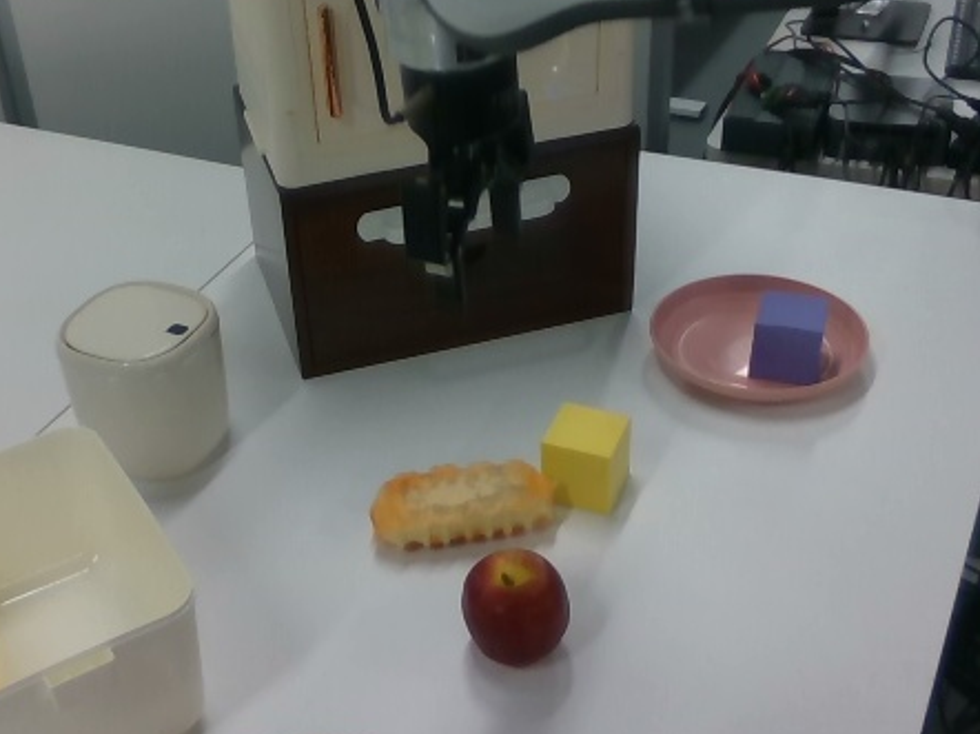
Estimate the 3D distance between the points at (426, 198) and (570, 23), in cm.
20.2
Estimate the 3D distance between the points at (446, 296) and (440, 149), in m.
0.10
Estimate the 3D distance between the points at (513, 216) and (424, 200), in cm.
13.8
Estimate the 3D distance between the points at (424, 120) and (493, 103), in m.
0.04
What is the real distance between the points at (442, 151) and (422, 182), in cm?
2.9
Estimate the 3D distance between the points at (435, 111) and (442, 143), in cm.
2.2
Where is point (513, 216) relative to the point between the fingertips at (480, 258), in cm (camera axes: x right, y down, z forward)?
2.6, -3.1, 2.1
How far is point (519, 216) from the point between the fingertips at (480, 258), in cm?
4.7
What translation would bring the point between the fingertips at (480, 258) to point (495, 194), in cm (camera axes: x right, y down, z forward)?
1.3, -4.6, 1.7
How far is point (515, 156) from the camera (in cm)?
92.8
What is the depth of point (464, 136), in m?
0.85
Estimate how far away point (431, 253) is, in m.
0.87
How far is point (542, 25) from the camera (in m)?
0.68
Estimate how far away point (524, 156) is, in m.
0.96
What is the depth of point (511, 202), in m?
0.96
